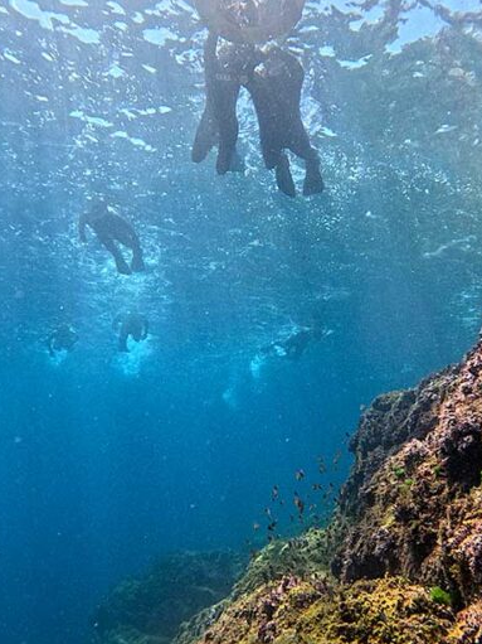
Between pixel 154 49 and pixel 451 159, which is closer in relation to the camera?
pixel 154 49

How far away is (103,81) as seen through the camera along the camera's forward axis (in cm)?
1292

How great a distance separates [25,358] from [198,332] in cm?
1803

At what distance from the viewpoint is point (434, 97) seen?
14363 millimetres

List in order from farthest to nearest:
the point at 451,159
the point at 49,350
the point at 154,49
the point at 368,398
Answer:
the point at 368,398
the point at 49,350
the point at 451,159
the point at 154,49

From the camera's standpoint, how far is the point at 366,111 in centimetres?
1480

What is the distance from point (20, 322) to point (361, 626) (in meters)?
34.5

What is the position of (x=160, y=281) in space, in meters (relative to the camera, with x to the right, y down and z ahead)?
(-5.15, -2.60, 27.47)

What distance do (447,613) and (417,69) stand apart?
14576mm

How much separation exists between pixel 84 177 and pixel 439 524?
17348 millimetres

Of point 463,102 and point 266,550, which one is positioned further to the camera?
point 463,102

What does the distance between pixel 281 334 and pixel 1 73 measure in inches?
1160

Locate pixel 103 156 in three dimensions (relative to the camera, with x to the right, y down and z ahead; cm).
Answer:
(-525, -630, 1615)

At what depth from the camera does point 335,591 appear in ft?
14.1

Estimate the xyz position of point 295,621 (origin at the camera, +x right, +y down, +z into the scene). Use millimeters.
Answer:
(449, 2532, 3883)

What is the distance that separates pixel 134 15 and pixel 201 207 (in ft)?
30.0

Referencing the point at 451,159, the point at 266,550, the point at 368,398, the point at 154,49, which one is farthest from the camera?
the point at 368,398

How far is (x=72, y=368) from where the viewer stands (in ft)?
157

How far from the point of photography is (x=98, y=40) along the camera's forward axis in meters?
11.6

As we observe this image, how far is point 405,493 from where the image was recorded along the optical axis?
4.63 m

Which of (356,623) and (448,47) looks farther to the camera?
(448,47)

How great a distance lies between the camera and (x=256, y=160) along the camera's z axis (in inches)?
651

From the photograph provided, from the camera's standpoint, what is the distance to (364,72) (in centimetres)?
1326
